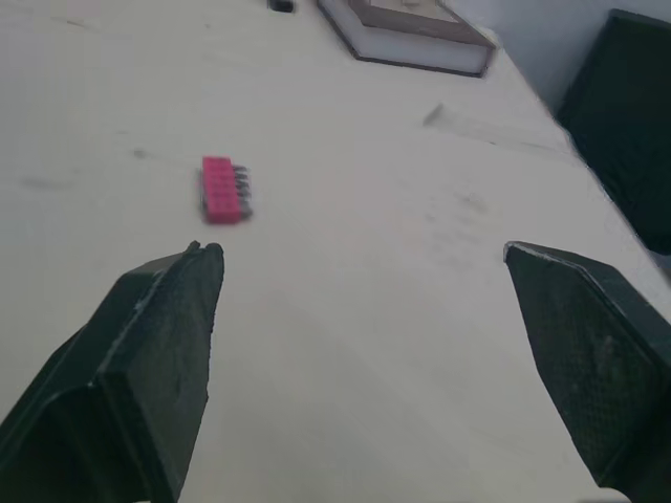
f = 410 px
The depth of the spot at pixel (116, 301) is 64mm.
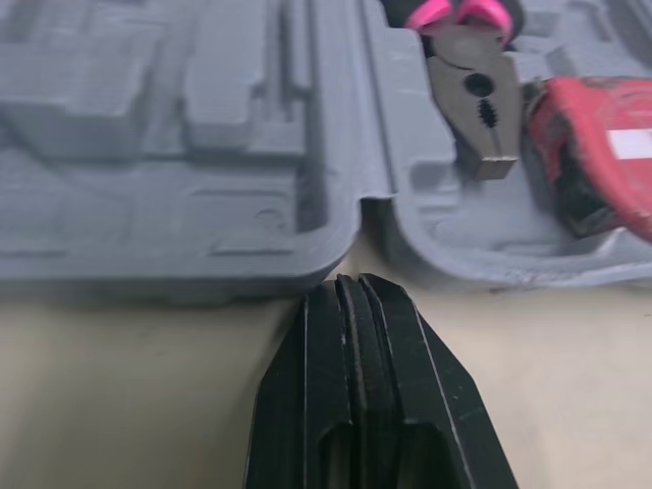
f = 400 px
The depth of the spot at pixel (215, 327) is 91mm.
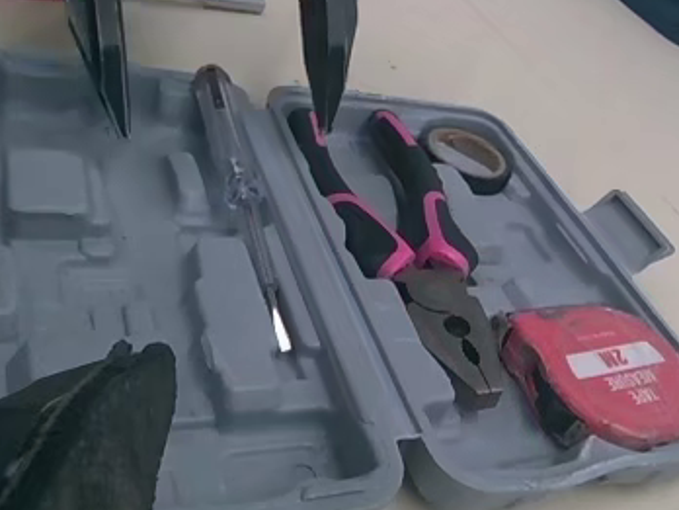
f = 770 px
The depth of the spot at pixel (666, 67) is 591mm.
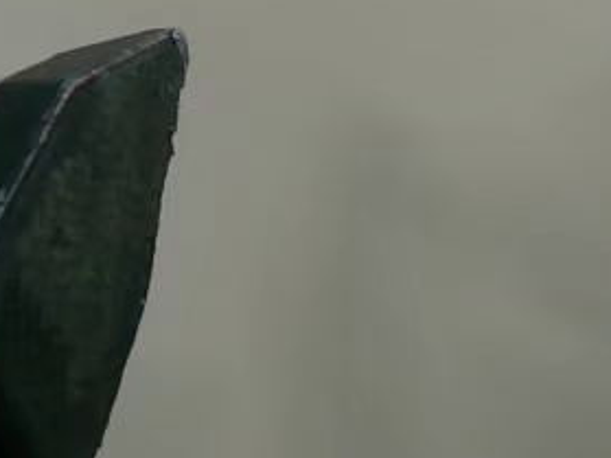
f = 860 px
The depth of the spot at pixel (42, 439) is 70mm.
